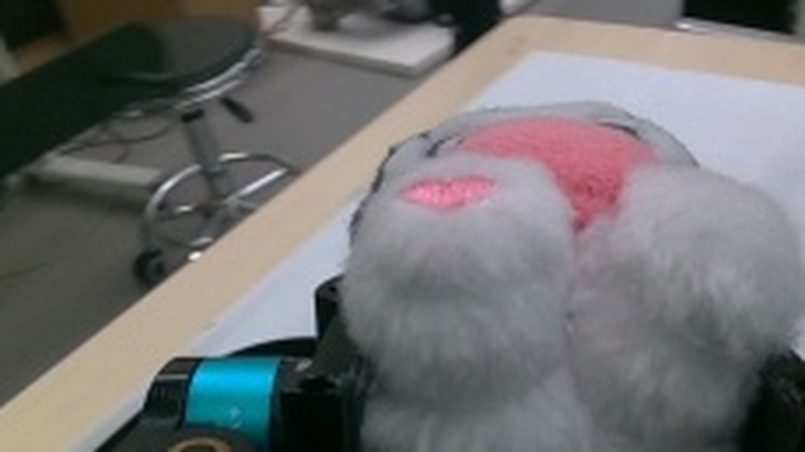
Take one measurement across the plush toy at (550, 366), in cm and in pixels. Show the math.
Actual size ≈ 4.5 cm
Endpoints: (344, 301), (738, 426)
Size in the image = √((738 - 344)² + (426 - 301)²) = 413 px
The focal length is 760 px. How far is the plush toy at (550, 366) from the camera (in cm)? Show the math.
Depth = focal length × actual size / size in the image = 760 × 4.5 / 413 = 8.3 cm
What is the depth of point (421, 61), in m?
2.215
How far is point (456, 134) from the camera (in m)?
0.121
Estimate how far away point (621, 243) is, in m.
0.083
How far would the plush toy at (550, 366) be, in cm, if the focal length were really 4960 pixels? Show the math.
Depth = focal length × actual size / size in the image = 4960 × 4.5 / 413 = 54.0 cm
